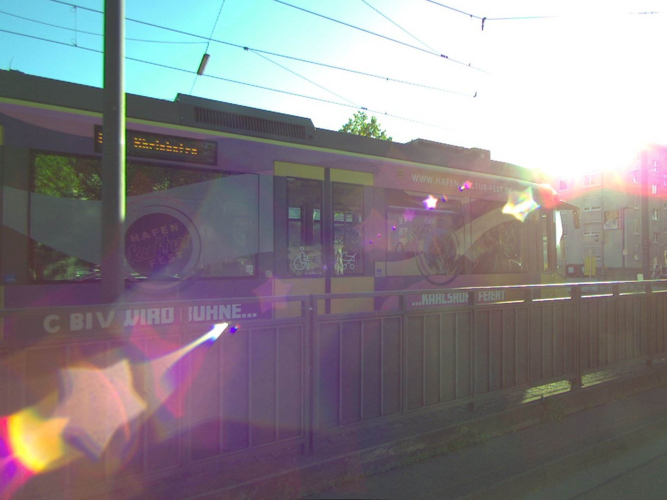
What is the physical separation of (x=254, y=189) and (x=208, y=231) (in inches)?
29.7

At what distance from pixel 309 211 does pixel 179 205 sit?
1.63 m

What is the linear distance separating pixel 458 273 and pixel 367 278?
184 cm

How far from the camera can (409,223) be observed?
627 cm

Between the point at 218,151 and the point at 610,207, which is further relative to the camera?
the point at 610,207

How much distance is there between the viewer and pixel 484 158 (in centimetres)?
756

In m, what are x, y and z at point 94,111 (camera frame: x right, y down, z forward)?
(-1.22, -0.68, 2.14)

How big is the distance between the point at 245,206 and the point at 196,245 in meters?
0.74

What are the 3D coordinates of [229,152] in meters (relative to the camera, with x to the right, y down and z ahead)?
(-1.24, -1.12, 4.98)

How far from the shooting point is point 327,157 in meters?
5.65

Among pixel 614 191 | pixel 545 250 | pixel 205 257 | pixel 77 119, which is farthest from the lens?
pixel 614 191

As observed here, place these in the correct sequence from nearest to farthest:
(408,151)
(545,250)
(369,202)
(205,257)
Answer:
1. (205,257)
2. (369,202)
3. (408,151)
4. (545,250)

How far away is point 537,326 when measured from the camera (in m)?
3.64

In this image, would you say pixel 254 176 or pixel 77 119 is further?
pixel 254 176

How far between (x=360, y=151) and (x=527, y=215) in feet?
12.6

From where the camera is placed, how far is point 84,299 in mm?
4223

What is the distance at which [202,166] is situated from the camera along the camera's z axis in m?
4.83

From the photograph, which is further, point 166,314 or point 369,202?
point 369,202

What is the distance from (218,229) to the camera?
4.88 meters

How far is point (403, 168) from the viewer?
248 inches

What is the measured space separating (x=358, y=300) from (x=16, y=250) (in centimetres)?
387

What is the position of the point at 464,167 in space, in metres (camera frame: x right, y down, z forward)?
(2.35, -1.42, 7.29)

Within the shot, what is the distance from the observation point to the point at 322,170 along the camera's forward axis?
5569mm
